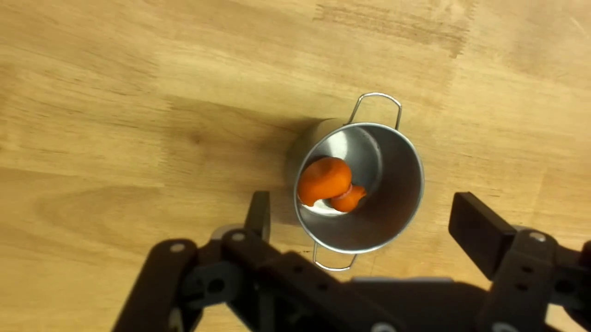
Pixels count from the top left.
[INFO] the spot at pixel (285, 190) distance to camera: 29 centimetres
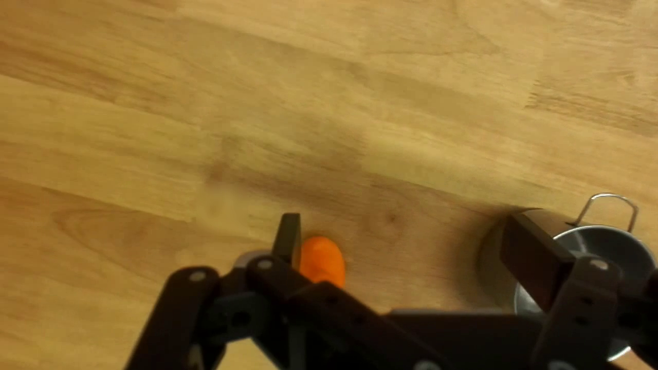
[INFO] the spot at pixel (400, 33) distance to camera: 28 centimetres
